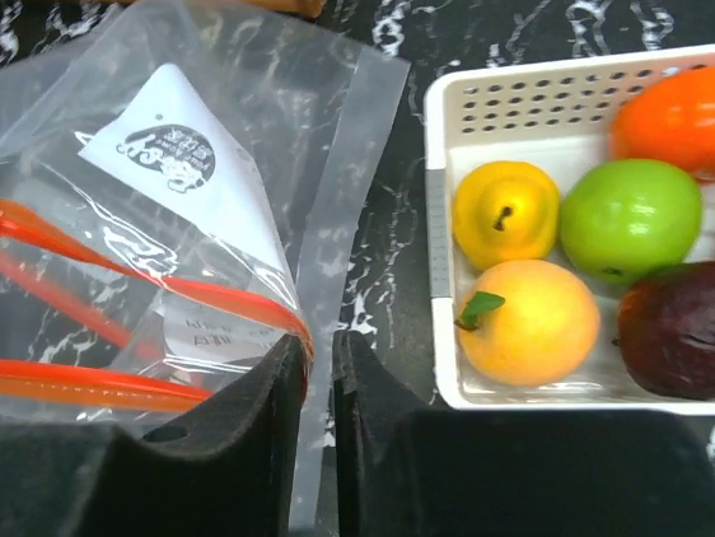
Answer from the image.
how far away is the spot at pixel 330,98 from the camera in this shot
Answer: About 424 millimeters
Looking at this photo, what's the depth of the spot at pixel 386,390?
Answer: About 95 millimeters
is the spot at pixel 10,19 behind the spot at pixel 298,106 depth-wise
True or false?
Answer: True
